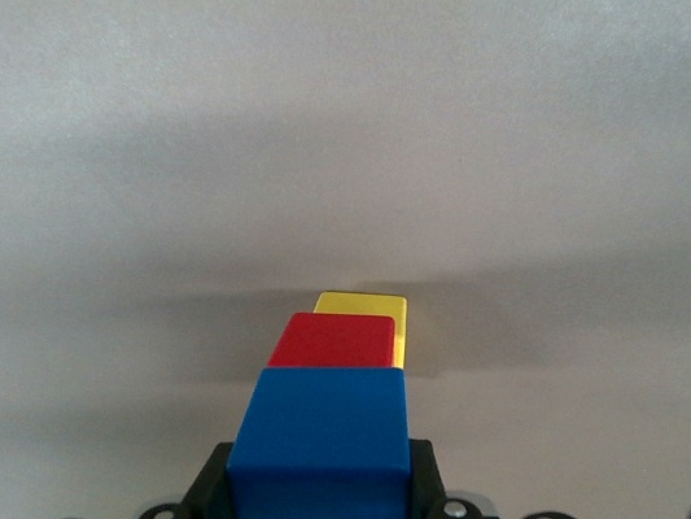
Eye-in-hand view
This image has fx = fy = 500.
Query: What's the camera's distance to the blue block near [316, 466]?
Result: 13.1 centimetres
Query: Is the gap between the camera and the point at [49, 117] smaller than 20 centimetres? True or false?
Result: false
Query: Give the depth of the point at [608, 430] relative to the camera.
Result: 29.9 centimetres
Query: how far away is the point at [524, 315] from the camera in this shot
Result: 28.1 centimetres
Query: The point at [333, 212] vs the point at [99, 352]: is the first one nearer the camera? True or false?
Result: true
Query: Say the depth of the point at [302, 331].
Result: 22.3 centimetres
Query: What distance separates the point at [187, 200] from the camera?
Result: 28.3 centimetres
